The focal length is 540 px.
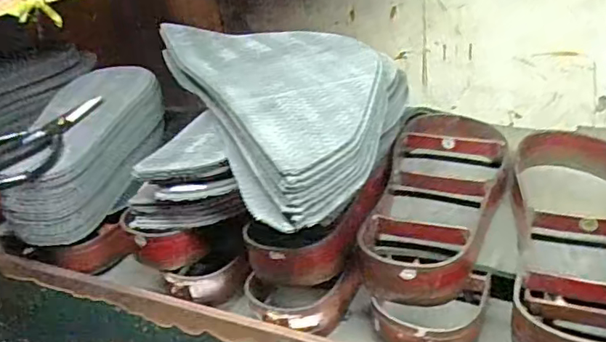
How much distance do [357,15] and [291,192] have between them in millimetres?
1306

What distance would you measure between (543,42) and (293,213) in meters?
1.295

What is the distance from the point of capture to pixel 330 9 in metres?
1.589

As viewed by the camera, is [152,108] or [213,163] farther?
[152,108]

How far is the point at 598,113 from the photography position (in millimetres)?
1453

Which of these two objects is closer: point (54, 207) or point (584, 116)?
point (54, 207)

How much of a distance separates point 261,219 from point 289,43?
10.31 inches

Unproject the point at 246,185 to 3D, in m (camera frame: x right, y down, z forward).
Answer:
(-0.042, 0.010, 0.401)

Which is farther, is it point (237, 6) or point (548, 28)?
point (237, 6)

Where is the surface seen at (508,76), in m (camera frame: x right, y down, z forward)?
(0.565, -0.261, 1.496)

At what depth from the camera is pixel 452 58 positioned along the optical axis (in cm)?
152.1

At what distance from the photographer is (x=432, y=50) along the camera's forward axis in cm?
152.8

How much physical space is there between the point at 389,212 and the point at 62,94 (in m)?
0.425

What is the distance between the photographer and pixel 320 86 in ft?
1.485

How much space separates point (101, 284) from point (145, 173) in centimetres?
15.5

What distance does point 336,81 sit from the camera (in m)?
0.457

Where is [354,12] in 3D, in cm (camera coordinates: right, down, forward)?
(14.8, -45.8, 156.8)

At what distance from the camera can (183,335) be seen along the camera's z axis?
1.661ft

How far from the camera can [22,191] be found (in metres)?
0.520

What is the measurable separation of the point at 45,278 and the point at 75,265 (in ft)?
0.108

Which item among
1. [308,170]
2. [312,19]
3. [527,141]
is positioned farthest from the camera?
[312,19]

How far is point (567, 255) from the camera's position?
1.471 ft

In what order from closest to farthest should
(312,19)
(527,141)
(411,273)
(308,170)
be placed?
(308,170) < (411,273) < (527,141) < (312,19)
